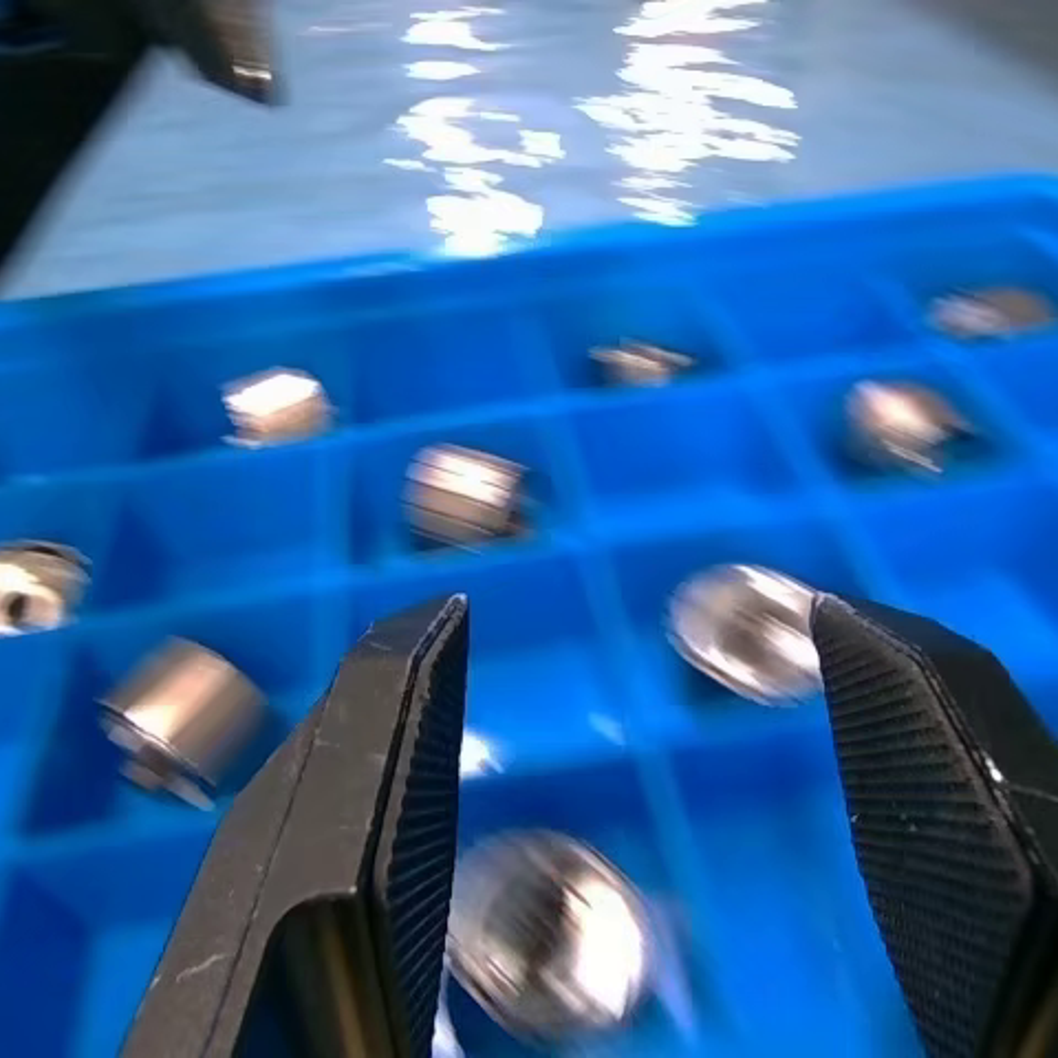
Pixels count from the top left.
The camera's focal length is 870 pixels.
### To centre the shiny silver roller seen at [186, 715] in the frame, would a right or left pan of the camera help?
left

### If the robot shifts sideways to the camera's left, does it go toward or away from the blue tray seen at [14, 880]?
toward

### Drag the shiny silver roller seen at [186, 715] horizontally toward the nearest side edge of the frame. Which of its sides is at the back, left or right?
right

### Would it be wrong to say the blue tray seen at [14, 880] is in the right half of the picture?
yes

